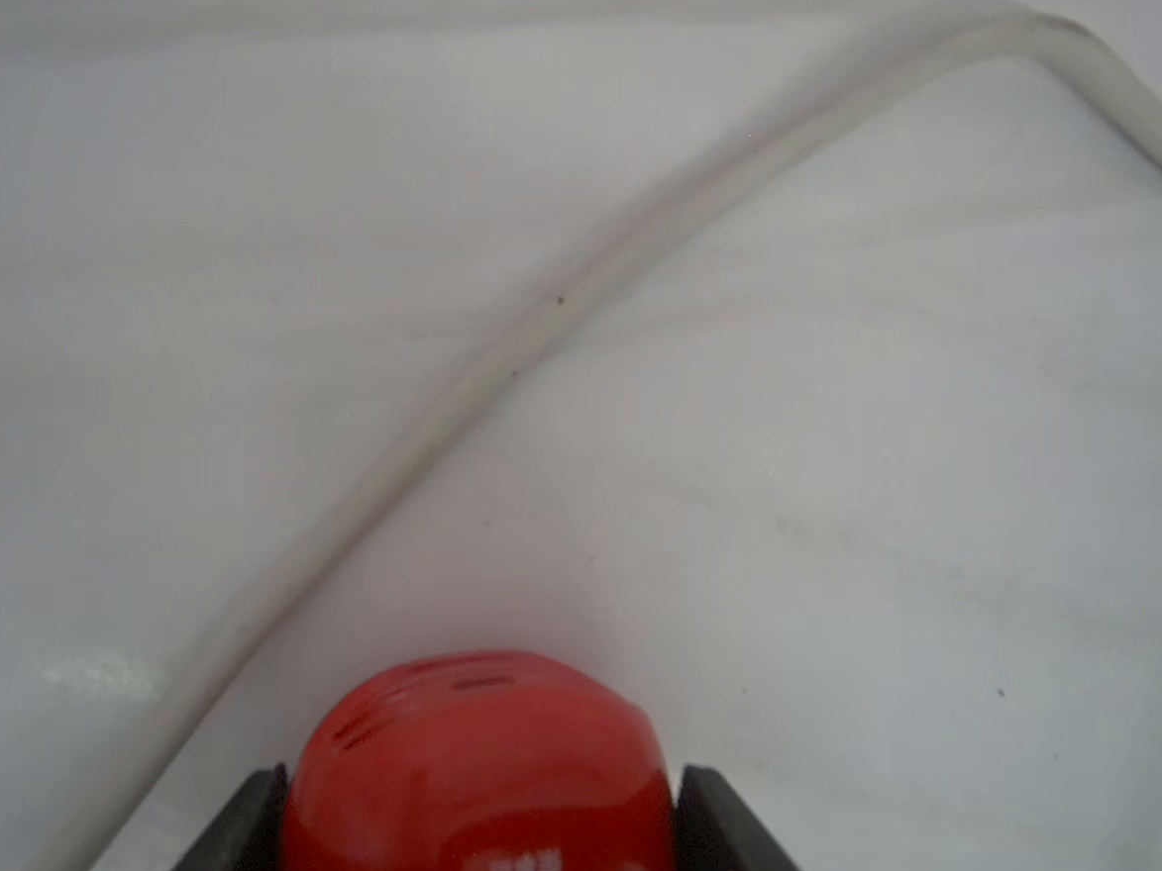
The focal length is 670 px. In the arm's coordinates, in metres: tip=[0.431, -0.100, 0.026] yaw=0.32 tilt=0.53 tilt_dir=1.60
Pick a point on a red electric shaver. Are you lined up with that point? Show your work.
Red electric shaver: pixel (474, 862)
Where the gripper would land: (489, 810)
Gap right in the image ≈ -0.006 m
Gap up in the image ≈ 0.008 m (measured in the arm's xy plane; from this camera angle, the point appears below the landing spot)
Image right, in the arm's axes = (cos(yaw), sin(yaw)) = (cos(0.32), sin(0.32)) = (0.949, 0.315)
Image up, in the arm's axes = (-sin(yaw), cos(yaw)) = (-0.315, 0.949)
Move = gap right × image right + gap up × image up = -0.006 × (0.949, 0.315) + 0.008 × (-0.315, 0.949) = (-0.008, 0.006) m
Target = tip + move = (0.431, -0.100) + (-0.008, 0.006) = (0.423, -0.094) m
Distance to move = √((-0.008)² + 0.006²) = 0.010 m
Lined up (within 0.02 m)? 0.010 < 0.02, so yes
